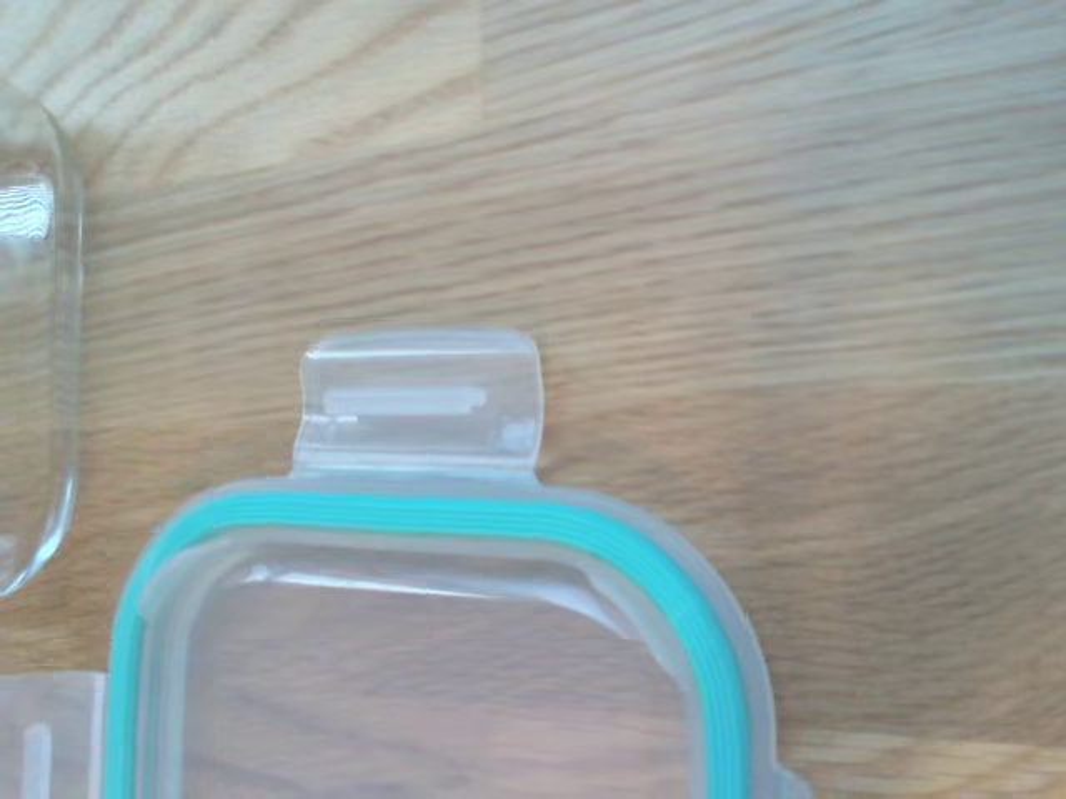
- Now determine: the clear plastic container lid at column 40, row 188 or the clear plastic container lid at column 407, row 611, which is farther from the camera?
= clear plastic container lid at column 40, row 188
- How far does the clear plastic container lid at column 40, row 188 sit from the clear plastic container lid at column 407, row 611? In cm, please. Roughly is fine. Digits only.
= 13
